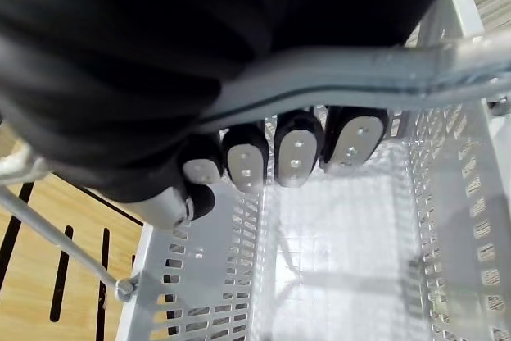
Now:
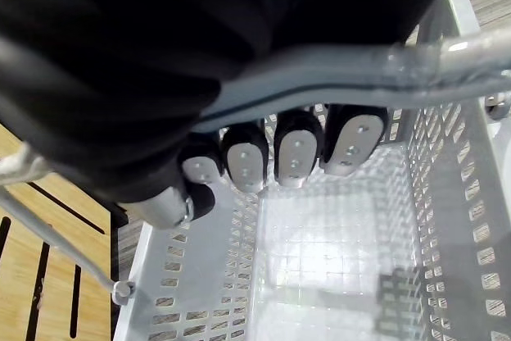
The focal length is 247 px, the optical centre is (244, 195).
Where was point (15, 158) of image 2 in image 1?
on the gripper
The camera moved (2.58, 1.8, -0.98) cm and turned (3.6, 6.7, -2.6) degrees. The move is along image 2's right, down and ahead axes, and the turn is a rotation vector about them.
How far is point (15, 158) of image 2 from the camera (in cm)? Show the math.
Same point in image 1: it moves with the camera, so can't triangulate
Estimated depth ≈ 7.3 cm
